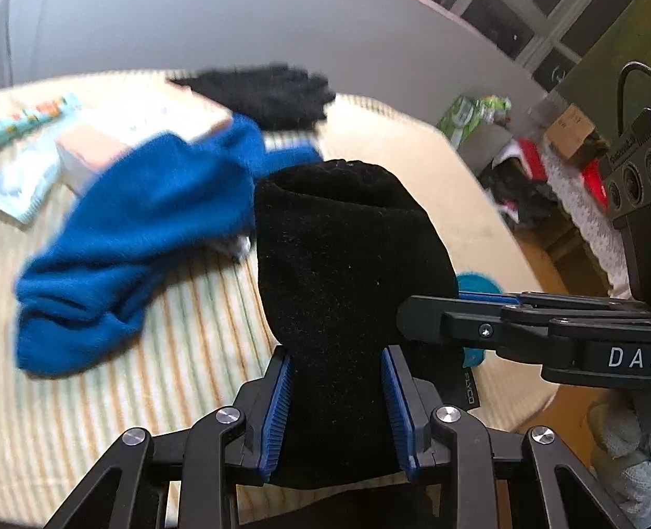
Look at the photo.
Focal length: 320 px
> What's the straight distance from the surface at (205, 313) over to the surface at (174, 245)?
4.4 centimeters
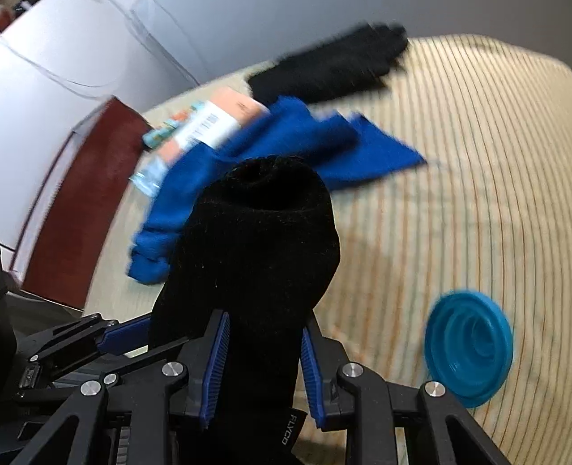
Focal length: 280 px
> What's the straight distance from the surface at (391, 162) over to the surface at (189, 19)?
63.4 centimeters
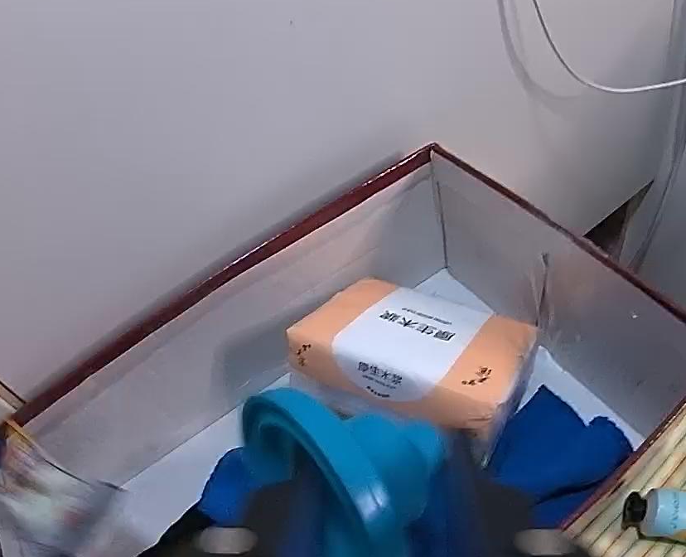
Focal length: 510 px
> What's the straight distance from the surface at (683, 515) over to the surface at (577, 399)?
9.2 centimeters
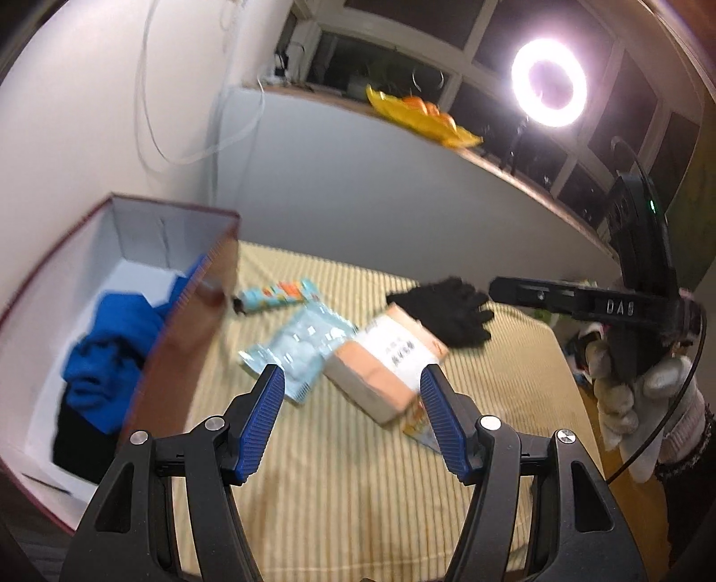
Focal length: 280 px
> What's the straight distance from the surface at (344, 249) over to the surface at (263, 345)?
47.9 centimeters
